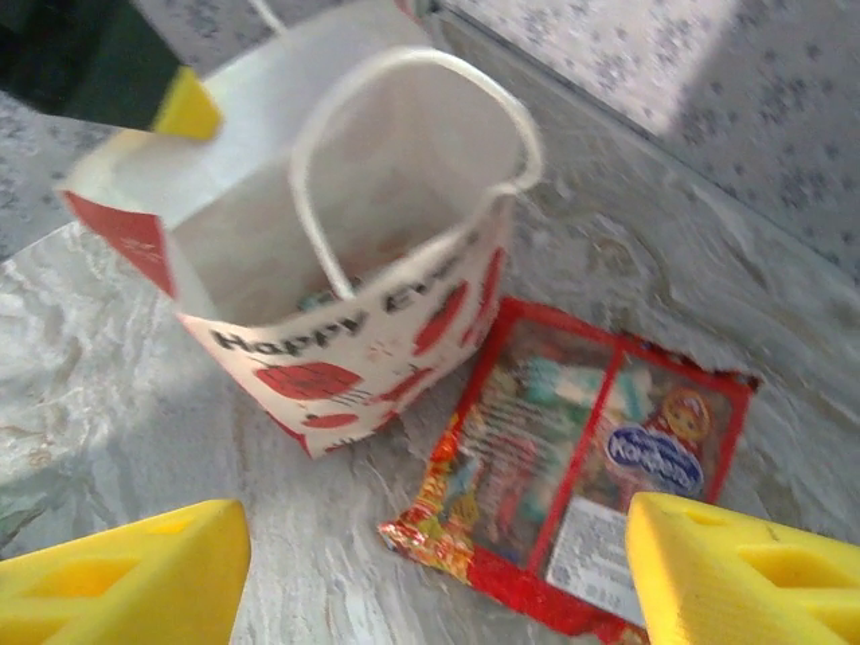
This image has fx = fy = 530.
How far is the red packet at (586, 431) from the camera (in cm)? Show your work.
Physical size ≈ 22.0 cm
Edges: (503, 603), (632, 338)
Size in the image = √((632 - 503)² + (603 - 338)²) = 295 px
Depth = focal length × physical size / size in the image = 530 × 22.0 / 295 = 39.5 cm
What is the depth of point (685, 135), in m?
0.552
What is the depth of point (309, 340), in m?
0.224
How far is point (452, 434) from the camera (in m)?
0.406
